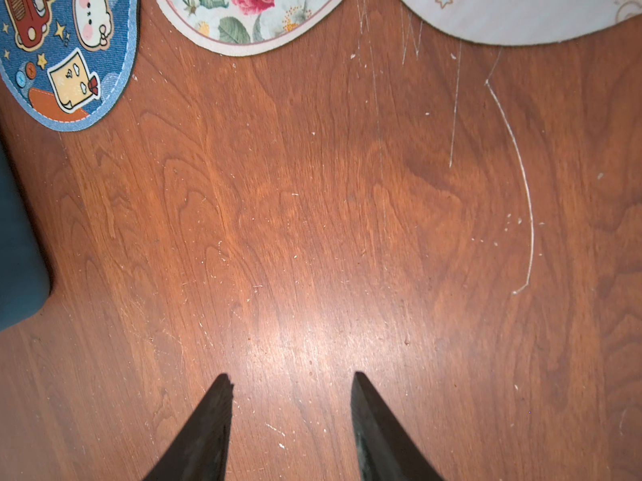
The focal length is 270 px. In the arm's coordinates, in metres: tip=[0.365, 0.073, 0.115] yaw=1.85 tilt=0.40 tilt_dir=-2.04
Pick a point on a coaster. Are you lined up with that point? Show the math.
Coaster: pixel (63, 45)
Where the gripper would land: (339, 284)
Offset right in the image: about -0.235 m
Offset up in the image: about 0.169 m
Image right, in the arm's axes = (cos(yaw), sin(yaw)) = (cos(1.85), sin(1.85)) = (-0.276, 0.961)
Image up, in the arm's axes = (-sin(yaw), cos(yaw)) = (-0.961, -0.276)
Move = offset right * image right + offset up * image up = -0.235 * (-0.276, 0.961) + 0.169 * (-0.961, -0.276) = (-0.098, -0.272) m
Goal = tip + move = (0.365, 0.073) + (-0.098, -0.272) = (0.267, -0.199) m
Distance to move = sqrt((-0.098)^2 + (-0.272)^2) = 0.289 m
Lined up (within 0.02 m)? 0.289 >= 0.02, so no
